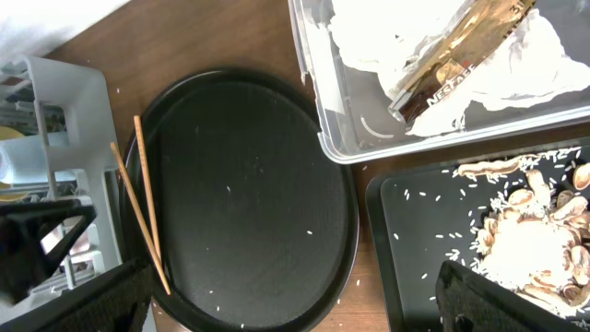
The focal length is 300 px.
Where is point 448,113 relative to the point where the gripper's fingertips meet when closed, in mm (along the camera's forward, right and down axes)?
(183, 146, -83)

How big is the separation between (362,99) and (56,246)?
34.0 cm

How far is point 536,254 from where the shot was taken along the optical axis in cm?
26.4

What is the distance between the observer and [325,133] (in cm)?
23.9

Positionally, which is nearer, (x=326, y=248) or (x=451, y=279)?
(x=451, y=279)

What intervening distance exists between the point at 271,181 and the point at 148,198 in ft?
0.638

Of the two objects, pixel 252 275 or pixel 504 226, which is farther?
pixel 252 275

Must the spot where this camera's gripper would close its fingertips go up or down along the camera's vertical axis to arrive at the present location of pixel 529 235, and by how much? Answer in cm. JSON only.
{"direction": "down", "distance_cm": 2.8}

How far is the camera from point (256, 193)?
37.9 cm

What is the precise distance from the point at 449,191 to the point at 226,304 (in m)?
0.316

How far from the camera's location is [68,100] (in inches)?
16.76

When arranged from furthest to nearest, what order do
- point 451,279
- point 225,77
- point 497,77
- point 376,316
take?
point 225,77 > point 376,316 > point 497,77 > point 451,279

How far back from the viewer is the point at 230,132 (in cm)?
39.1

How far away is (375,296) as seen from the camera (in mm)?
328

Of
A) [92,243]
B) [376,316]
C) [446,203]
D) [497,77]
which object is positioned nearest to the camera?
[497,77]

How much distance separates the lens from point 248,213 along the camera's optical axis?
0.385m

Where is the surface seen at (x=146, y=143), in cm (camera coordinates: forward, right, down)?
(44.2, -21.7, -3.3)

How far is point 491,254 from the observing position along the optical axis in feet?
0.916

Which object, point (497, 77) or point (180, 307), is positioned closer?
point (497, 77)

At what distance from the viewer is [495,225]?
27.7cm

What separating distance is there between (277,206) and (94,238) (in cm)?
27.0

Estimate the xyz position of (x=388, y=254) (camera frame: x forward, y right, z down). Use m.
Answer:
(0.316, 0.102, 0.095)

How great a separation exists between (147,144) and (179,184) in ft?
0.269

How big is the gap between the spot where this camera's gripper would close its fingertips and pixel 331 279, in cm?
27.2

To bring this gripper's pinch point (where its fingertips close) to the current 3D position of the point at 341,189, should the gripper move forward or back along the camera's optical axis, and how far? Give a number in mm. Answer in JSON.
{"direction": "forward", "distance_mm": 241}

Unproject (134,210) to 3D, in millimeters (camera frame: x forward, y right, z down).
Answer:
(453, -241, 69)

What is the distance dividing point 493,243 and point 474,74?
6.21 inches
